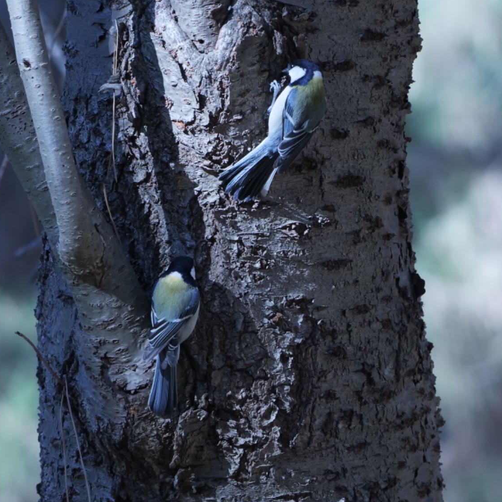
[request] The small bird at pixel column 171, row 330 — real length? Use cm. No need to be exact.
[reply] Approximately 13 cm
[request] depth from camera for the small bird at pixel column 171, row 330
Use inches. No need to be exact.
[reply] Approximately 40 in
